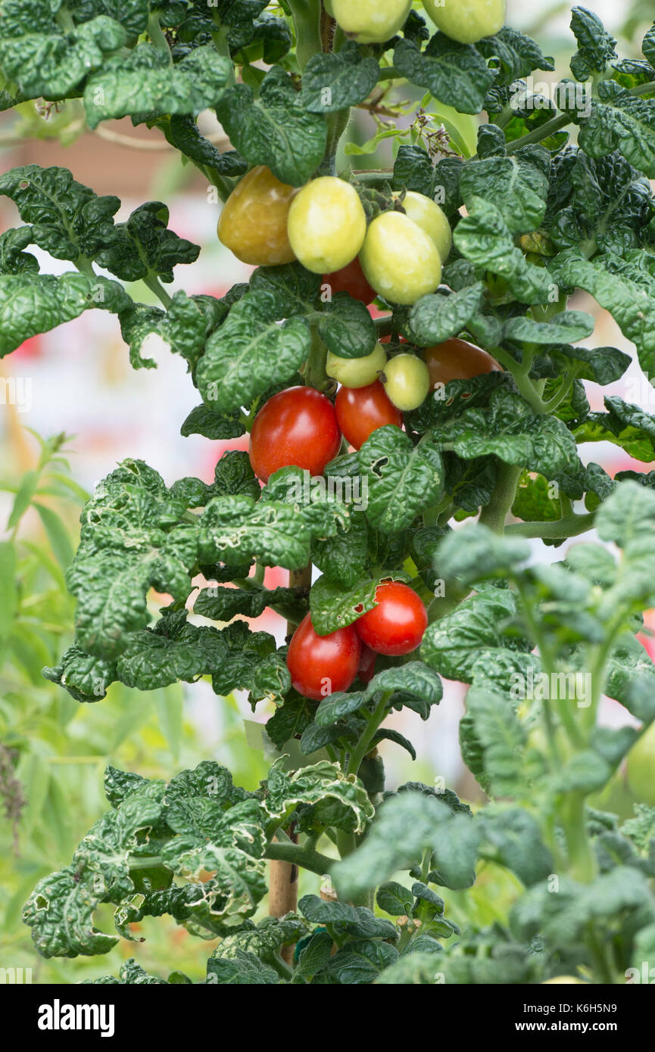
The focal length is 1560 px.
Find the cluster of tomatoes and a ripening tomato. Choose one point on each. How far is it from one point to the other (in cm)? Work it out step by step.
Cluster of tomatoes: pixel (356, 642), depth: about 66.6 cm
Ripening tomato: pixel (258, 219), depth: about 61.6 cm
Offset in the image plane: about 17.6 cm
Depth offset = 66.6 - 61.6 = 5.0 cm
Distance = sqrt(offset in the image plane^2 + depth offset^2) = sqrt(17.6^2 + 5.0^2) = 18.3 cm
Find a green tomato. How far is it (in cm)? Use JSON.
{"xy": [326, 224], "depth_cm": 58.7}
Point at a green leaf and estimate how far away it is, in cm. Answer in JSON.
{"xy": [156, 83], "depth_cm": 56.3}
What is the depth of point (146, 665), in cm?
64.1
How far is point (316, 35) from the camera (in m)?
0.631
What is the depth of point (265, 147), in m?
0.587
